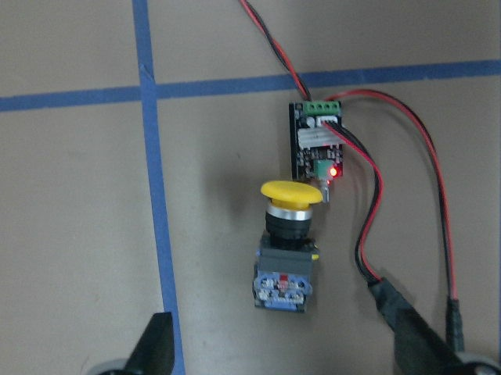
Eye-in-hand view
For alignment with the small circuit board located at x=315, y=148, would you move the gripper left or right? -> Right, no doubt.
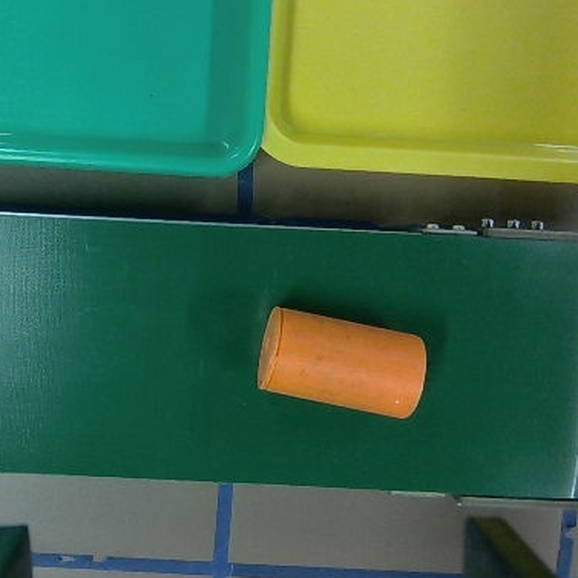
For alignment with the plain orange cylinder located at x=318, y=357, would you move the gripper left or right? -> Right, no doubt.
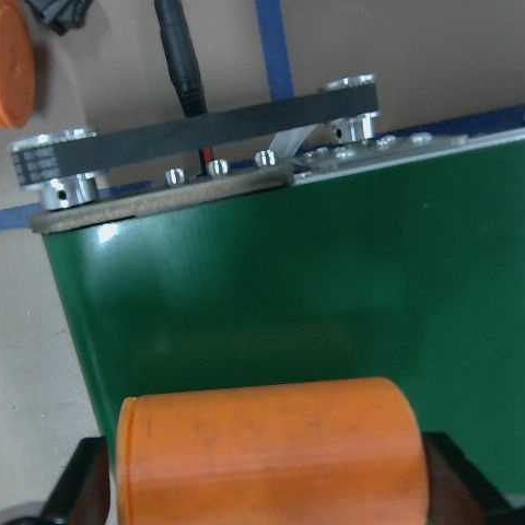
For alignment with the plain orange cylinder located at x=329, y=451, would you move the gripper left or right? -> Right, no doubt.
